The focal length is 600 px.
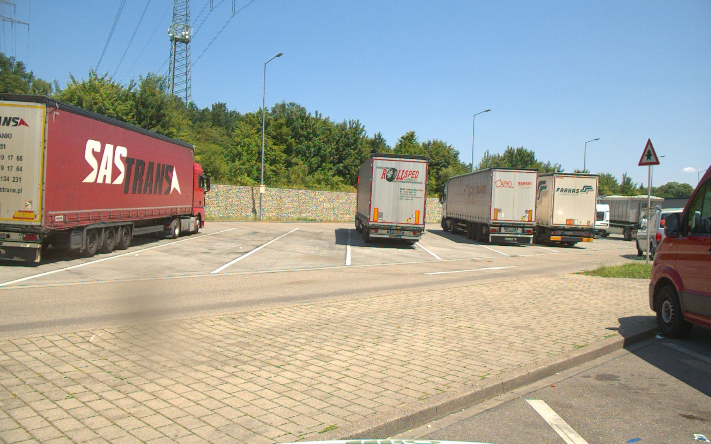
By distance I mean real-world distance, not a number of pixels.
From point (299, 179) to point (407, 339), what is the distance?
48.3m

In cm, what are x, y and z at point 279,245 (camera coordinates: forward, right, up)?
(2487, -343, -109)

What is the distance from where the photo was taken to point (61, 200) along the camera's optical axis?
1549 cm

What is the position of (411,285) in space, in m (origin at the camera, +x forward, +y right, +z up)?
(13.21, 1.11, -1.40)

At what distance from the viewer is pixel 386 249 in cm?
2596

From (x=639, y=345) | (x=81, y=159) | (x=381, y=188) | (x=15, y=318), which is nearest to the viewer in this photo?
(x=639, y=345)

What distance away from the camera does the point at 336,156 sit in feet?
193

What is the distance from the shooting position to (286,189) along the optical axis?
50.9 meters

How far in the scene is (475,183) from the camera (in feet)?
118

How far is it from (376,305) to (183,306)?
10.1 ft

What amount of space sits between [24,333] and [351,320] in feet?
13.2

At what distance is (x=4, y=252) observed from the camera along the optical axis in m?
14.8

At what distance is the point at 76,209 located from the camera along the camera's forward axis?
1636cm

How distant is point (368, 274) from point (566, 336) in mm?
8443

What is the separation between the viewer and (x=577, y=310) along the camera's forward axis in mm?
9444

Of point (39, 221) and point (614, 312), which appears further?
point (39, 221)

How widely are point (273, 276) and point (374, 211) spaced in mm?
11996

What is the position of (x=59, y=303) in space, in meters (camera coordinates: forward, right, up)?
(9.87, -4.99, -1.34)

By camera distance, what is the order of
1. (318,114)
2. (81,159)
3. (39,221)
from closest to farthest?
1. (39,221)
2. (81,159)
3. (318,114)

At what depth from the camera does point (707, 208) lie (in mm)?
7458

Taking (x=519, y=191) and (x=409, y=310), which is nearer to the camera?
(x=409, y=310)

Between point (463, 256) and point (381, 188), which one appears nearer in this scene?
point (463, 256)

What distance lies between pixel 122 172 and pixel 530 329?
15.5 meters
